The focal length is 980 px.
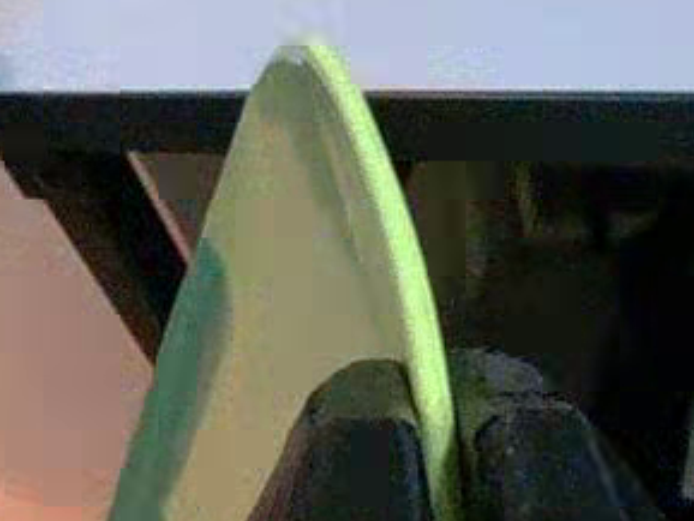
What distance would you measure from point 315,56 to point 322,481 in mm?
99

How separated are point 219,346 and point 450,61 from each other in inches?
2.98

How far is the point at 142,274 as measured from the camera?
35.9 cm

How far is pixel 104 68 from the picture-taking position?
224 millimetres

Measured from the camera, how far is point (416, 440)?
75 mm

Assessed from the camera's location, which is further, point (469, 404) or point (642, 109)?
point (642, 109)

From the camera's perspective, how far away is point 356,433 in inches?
2.89

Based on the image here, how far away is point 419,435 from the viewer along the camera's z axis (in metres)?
0.076

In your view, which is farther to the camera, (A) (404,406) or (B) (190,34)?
(B) (190,34)

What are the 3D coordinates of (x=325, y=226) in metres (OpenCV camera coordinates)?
(-0.004, -0.005, 0.162)

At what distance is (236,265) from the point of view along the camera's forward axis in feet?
0.651

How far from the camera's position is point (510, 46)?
18.7 centimetres

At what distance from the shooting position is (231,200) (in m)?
0.201

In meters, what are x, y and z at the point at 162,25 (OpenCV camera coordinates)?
(-0.044, -0.055, 0.231)

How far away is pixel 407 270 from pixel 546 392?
17mm

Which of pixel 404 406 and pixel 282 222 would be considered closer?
pixel 404 406

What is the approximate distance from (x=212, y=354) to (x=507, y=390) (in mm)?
137
